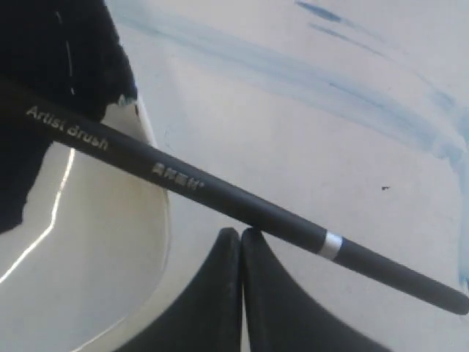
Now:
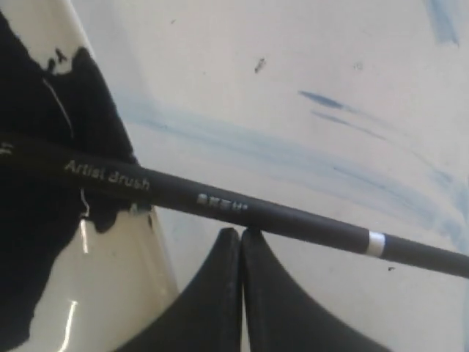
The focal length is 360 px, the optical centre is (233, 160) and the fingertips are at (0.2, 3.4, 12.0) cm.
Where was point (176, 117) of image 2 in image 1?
[169, 22]
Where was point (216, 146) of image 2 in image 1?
[210, 54]
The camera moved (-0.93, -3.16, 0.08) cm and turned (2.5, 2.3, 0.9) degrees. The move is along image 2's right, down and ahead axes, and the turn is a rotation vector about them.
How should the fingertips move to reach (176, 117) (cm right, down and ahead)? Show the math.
In image 1: (169, 22)
Lens distortion: small
Without the rotation = (169, 22) rotated by (-2.5, -2.3, -0.9) degrees = (153, 40)
Parallax in y = 40 - 117 = -77 px
Pixels from centre = 40 - 160 = -120 px
Depth = (focal length * move down - pixels from centre * move ahead) / parallax = (360 * (-3.16) - (-120) * 0.08) / (-77) = (-1137.6 - (-9.6)) / (-77) = -1128 / (-77) = 14.6 cm
Right of the camera = (x - centre x) * depth / focal length = (176 - 233) * 14.6 / 360 = -2.3 cm
Down from the camera = (y - centre y) * depth / focal length = (117 - 160) * 14.6 / 360 = -1.7 cm
From the fingertips = (right, down, depth) - fingertips = (-2.3, -1.7, 14.6) - (0.2, 3.4, 12.0) = (-2.5, -5.1, 2.6) cm
Between the fingers? no
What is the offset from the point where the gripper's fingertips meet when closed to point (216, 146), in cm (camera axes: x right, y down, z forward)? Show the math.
In image 1: (210, 54)
Lens distortion: small
Without the rotation = (210, 54) rotated by (-2.5, -2.3, -0.9) degrees = (194, 71)
Parallax in y = 71 - 146 = -75 px
Pixels from centre = 71 - 160 = -89 px
Depth = (focal length * move down - pixels from centre * move ahead) / parallax = (360 * (-3.16) - (-89) * 0.08) / (-75) = (-1137.6 - (-7.12)) / (-75) = -1130.48 / (-75) = 15.1 cm
Right of the camera = (x - centre x) * depth / focal length = (216 - 233) * 15.1 / 360 = -0.7 cm
Down from the camera = (y - centre y) * depth / focal length = (146 - 160) * 15.1 / 360 = -0.6 cm
From the fingertips = (right, down, depth) - fingertips = (-0.7, -0.6, 15.1) - (0.2, 3.4, 12.0) = (-0.9, -4.0, 3.1) cm
Between the fingers? no
